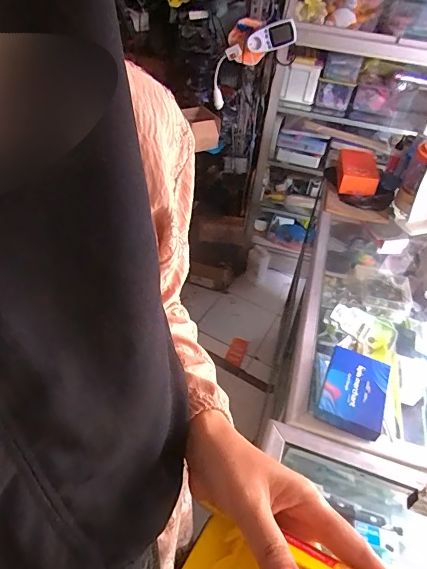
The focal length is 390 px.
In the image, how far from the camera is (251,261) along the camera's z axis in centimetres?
208.2

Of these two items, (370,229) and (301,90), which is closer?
(370,229)

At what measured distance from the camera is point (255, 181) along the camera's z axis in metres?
1.804

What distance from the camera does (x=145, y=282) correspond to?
0.614 ft

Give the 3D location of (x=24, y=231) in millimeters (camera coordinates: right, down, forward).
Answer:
(-73, -21, 150)

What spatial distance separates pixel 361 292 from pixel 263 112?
94.6 cm

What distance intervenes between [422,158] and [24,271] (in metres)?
1.026

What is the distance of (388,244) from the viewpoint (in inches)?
43.03

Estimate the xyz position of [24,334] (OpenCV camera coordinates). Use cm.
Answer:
(-8.2, 2.2, 16.9)

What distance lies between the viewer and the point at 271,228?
223.2 cm

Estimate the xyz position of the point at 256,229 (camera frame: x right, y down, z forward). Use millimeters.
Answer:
(244, -307, 2185)

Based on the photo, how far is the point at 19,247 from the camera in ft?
0.499

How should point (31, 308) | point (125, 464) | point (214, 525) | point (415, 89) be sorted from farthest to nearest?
point (415, 89) > point (214, 525) > point (125, 464) > point (31, 308)

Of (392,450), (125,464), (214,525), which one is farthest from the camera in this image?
(392,450)

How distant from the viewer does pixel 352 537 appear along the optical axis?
0.240 meters

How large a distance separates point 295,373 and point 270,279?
1643 millimetres

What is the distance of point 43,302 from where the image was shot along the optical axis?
0.168 metres

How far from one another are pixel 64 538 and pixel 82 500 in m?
0.023

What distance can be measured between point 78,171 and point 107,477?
187 millimetres

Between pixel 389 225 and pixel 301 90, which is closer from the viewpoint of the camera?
pixel 389 225

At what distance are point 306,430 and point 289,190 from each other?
5.571 ft

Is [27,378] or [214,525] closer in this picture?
[27,378]

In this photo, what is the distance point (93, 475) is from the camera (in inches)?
9.01
